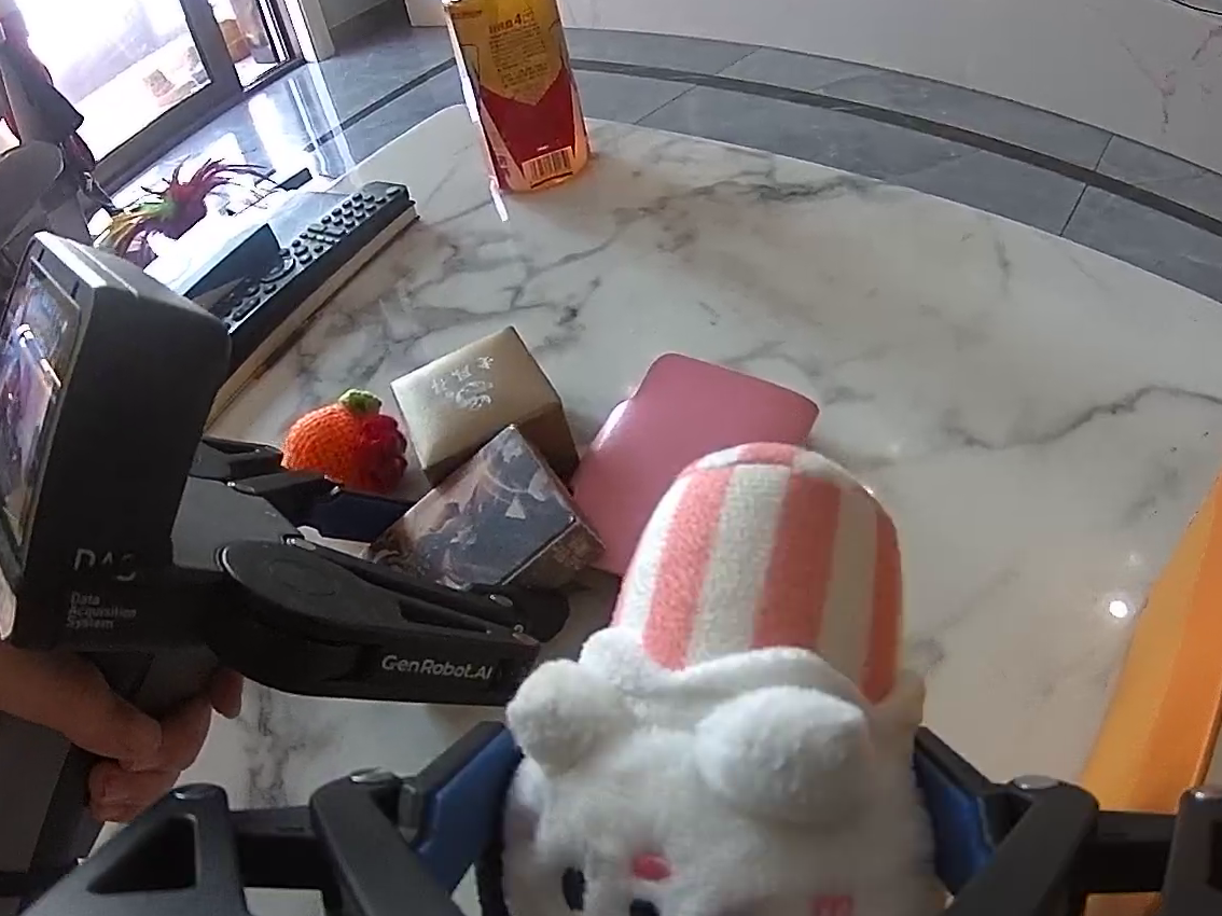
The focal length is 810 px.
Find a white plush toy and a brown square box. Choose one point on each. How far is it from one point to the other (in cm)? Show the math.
White plush toy: pixel (717, 773), depth ≈ 9.0 cm
Brown square box: pixel (453, 403), depth ≈ 29.2 cm
Difference in the image plane ≈ 12.6 cm
Depth difference = 29.2 − 9.0 = 20.2 cm
Total distance = √(difference in the image plane² + depth difference²) = √(12.6² + 20.2²) = 23.8 cm
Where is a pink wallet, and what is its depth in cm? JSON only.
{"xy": [693, 407], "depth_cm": 30.6}
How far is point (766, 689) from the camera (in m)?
0.094
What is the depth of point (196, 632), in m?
0.146
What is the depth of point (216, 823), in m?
0.073
